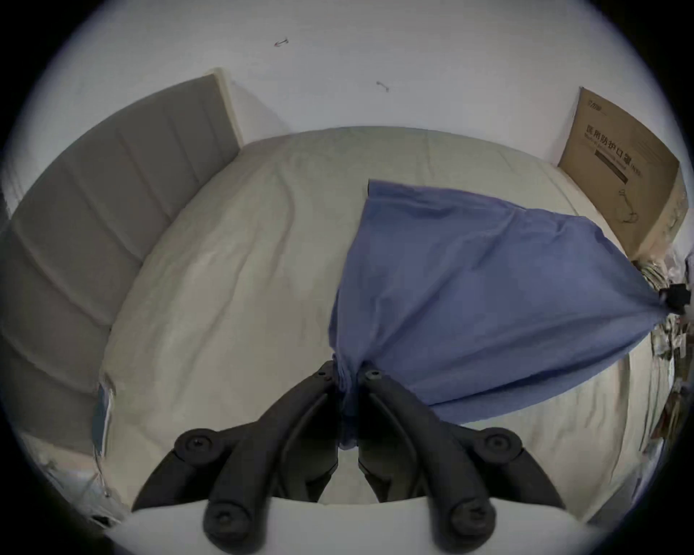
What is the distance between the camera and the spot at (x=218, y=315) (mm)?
The camera is 225 millimetres from the spot at (x=218, y=315).

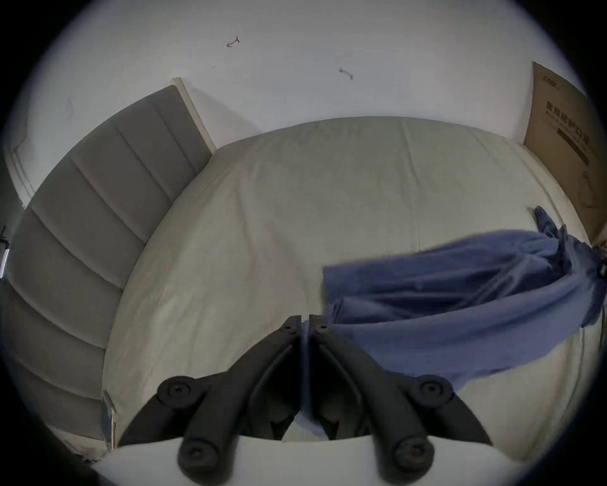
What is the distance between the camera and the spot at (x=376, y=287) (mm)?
The camera is 174 millimetres from the spot at (x=376, y=287).

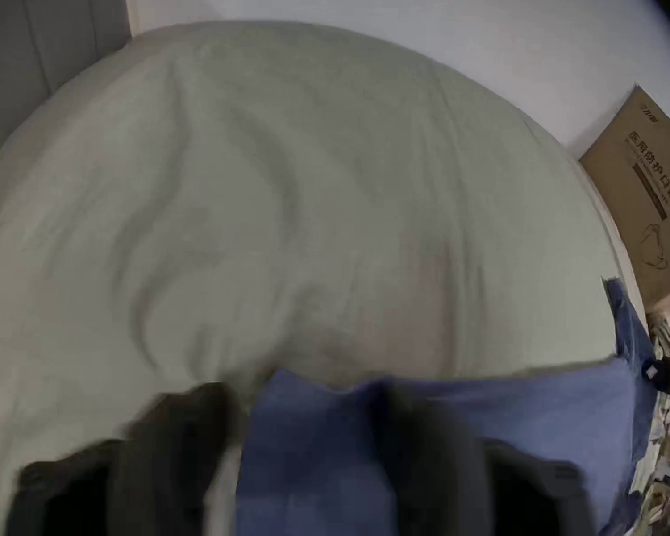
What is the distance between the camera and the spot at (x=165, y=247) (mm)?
The camera is 109 millimetres from the spot at (x=165, y=247).

